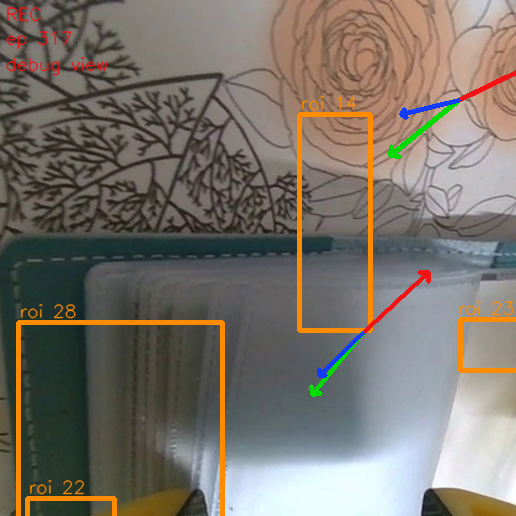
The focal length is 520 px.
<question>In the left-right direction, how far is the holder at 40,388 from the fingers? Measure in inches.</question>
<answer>1.8 left</answer>
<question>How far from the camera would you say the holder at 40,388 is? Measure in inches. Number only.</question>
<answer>3.4</answer>
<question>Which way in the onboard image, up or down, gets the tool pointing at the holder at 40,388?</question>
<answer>up</answer>
